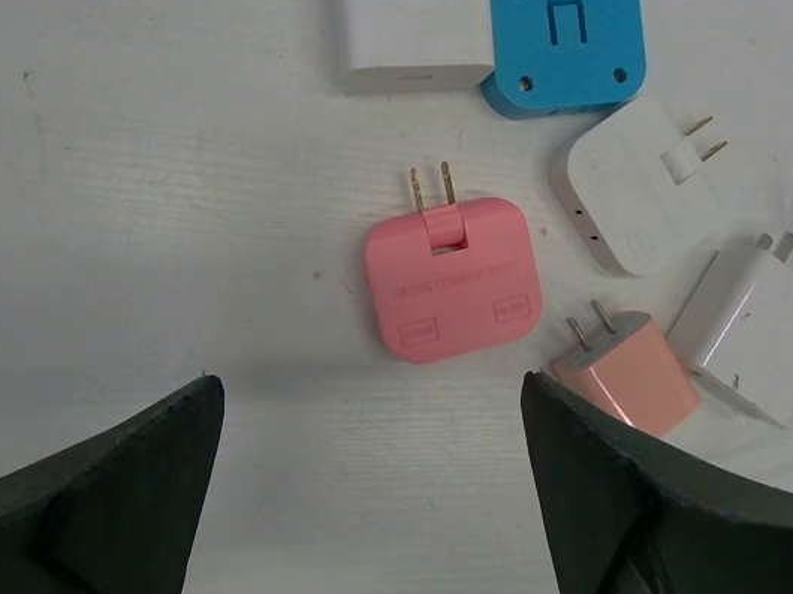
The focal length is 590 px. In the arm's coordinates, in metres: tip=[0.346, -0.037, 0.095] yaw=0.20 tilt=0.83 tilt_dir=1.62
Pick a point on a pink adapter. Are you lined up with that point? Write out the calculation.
Pink adapter: pixel (451, 267)
Spot straight below the gripper: (348, 343)
Gap right in the picture ≈ 0.037 m
Gap up in the picture ≈ 0.030 m
Picture right, in the arm's axes = (cos(yaw), sin(yaw)) = (cos(0.20), sin(0.20)) = (0.980, 0.199)
Picture up, in the arm's axes = (-sin(yaw), cos(yaw)) = (-0.199, 0.980)
Move = gap right × picture right + gap up × picture up = 0.037 × (0.980, 0.199) + 0.030 × (-0.199, 0.980) = (0.030, 0.037) m
Goal = tip + move = (0.346, -0.037) + (0.030, 0.037) = (0.376, 0.000) m
Distance to move = √(0.030² + 0.037²) = 0.048 m
Lined up (within 0.02 m)? 0.048 ≥ 0.02, so no
